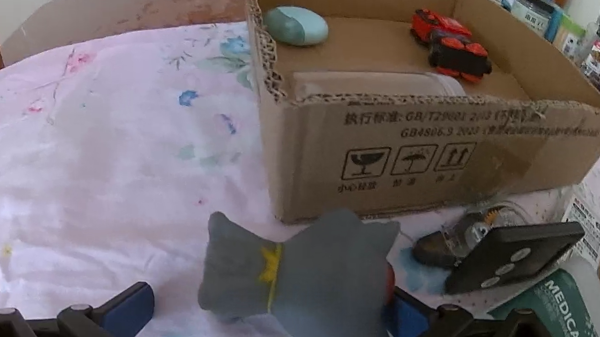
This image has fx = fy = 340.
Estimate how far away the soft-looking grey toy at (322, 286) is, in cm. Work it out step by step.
Actual size ≈ 6.9 cm
Opposite edges: (202, 275), (388, 293)
Size in the image = √((388 - 202)² + (293 - 275)²) = 187 px
Depth = focal length × actual size / size in the image = 340 × 6.9 / 187 = 12.5 cm
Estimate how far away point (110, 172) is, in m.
0.191
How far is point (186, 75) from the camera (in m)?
0.255
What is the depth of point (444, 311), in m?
0.088
